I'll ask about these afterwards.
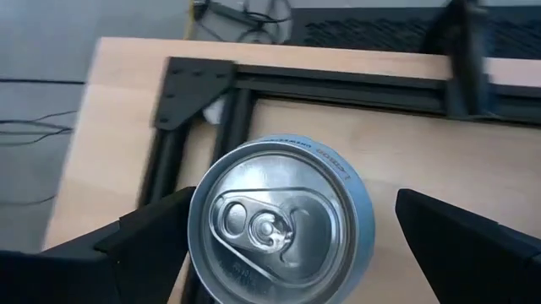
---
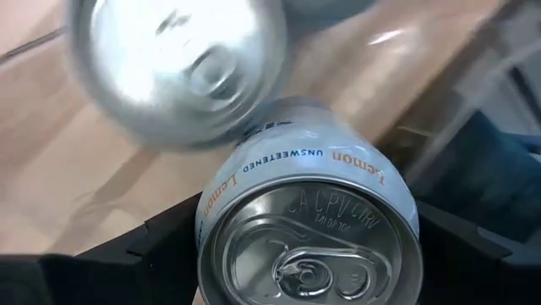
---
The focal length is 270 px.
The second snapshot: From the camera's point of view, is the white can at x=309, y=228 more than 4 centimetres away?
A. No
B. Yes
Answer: B
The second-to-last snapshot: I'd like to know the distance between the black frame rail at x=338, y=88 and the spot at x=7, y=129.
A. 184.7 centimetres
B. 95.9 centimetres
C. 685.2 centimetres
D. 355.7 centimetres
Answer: A
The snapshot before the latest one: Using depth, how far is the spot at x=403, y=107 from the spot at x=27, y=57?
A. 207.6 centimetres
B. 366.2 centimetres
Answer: A
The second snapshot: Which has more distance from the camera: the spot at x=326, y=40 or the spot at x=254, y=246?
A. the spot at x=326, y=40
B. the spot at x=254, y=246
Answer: A
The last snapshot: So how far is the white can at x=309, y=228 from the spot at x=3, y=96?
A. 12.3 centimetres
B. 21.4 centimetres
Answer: B
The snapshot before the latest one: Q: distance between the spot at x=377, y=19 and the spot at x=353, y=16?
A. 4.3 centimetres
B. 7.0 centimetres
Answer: A
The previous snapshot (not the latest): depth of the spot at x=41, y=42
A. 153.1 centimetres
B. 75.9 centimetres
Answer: A
